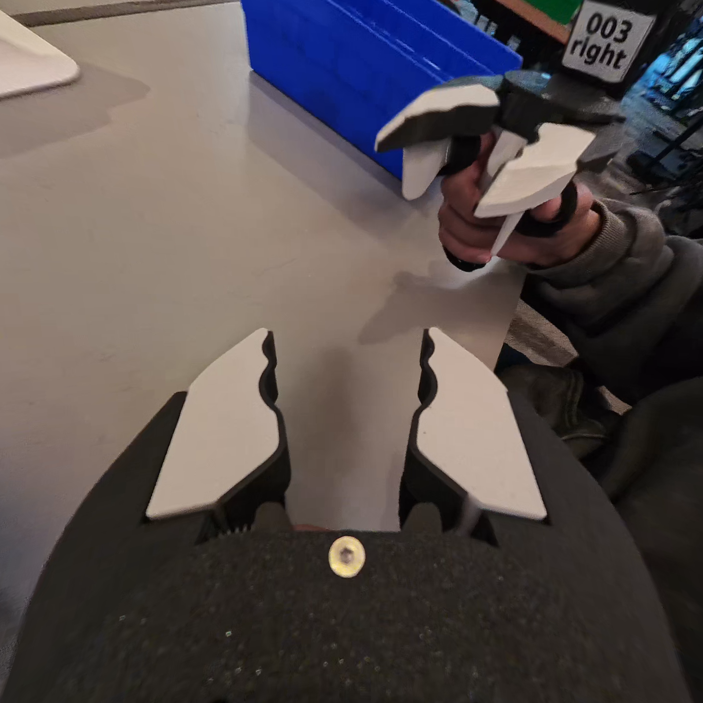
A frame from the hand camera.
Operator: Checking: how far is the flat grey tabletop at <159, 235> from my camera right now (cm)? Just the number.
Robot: 23.6
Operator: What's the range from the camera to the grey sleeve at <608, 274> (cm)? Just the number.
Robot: 27.7
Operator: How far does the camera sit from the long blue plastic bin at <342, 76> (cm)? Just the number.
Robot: 31.6
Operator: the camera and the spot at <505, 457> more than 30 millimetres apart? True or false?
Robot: True
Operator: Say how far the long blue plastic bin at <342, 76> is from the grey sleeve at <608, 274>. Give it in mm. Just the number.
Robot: 338
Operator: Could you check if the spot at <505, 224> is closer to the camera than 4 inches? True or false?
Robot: False
